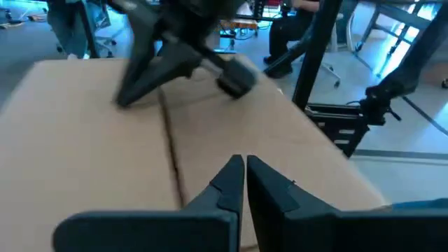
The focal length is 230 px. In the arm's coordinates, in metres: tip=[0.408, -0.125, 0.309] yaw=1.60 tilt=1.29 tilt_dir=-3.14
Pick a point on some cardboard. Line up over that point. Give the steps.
Cardboard: at (85, 141)
Going straight down, the gripper lands at: (232, 237)
Gap right in the picture: about -0.126 m
Gap up in the picture: about 0.071 m
Picture right, in the arm's axes = (cos(yaw), sin(yaw)) = (cos(1.60), sin(1.60)) = (-0.029, 1.000)
Picture up, in the arm's axes = (-sin(yaw), cos(yaw)) = (-1.000, -0.029)
Move = gap right * picture right + gap up * picture up = -0.126 * (-0.029, 1.000) + 0.071 * (-1.000, -0.029) = (-0.067, -0.128) m
Goal = tip + move = (0.408, -0.125) + (-0.067, -0.128) = (0.341, -0.253) m
Length of the move = sqrt((-0.067)^2 + (-0.128)^2) = 0.144 m
Lined up to begin with (within 0.02 m)? 0.144 >= 0.02, so no
